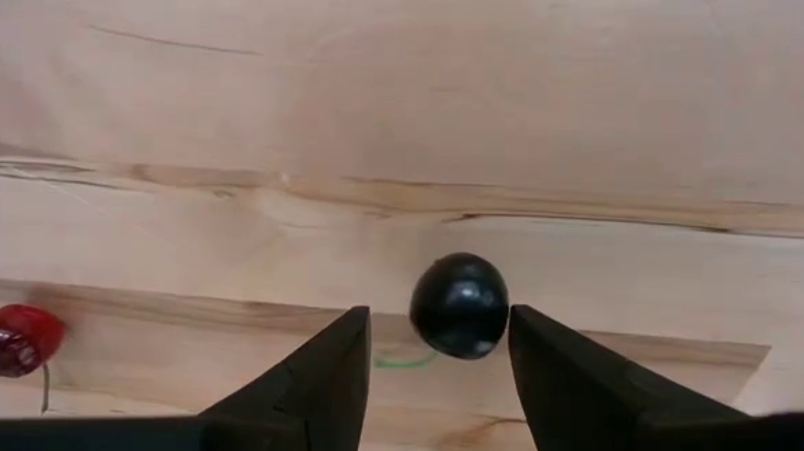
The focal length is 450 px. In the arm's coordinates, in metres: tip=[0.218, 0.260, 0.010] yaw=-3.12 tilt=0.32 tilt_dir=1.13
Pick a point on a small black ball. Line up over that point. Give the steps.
Small black ball: at (460, 305)
Spot straight below the gripper: (447, 323)
Offset right in the picture ≈ 0.002 m
Offset up in the picture ≈ 0.004 m
Picture right, in the arm's axes = (cos(yaw), sin(yaw)) = (cos(-3.12), sin(-3.12)) = (-1.000, -0.022)
Picture up, in the arm's axes = (-sin(yaw), cos(yaw)) = (0.022, -1.000)
Move = offset right · picture right + offset up · picture up = 0.002 · (-1.000, -0.022) + 0.004 · (0.022, -1.000) = (-0.002, -0.004) m
Target = tip + move = (0.218, 0.260) + (-0.002, -0.004) = (0.216, 0.256) m
Distance to move = √((-0.002)² + (-0.004)²) = 0.004 m
Already lined up (within 0.02 m)? 0.004 < 0.02, so yes
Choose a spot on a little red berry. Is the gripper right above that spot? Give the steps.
Little red berry: at (13, 340)
Spot straight below the gripper: (447, 323)
Offset right in the picture ≈ -0.133 m
Offset up in the picture ≈ -0.025 m
Picture right, in the arm's axes = (cos(yaw), sin(yaw)) = (cos(-3.12), sin(-3.12)) = (-1.000, -0.022)
Picture up, in the arm's axes = (-sin(yaw), cos(yaw)) = (0.022, -1.000)
Move = offset right · picture right + offset up · picture up = -0.133 · (-1.000, -0.022) + (-0.025) · (0.022, -1.000) = (0.132, 0.028) m
Target = tip + move = (0.218, 0.260) + (0.132, 0.028) = (0.350, 0.288) m
Distance to move = √(0.132² + 0.028²) = 0.135 m
Lined up (within 0.02 m)? 0.135 ≥ 0.02, so no
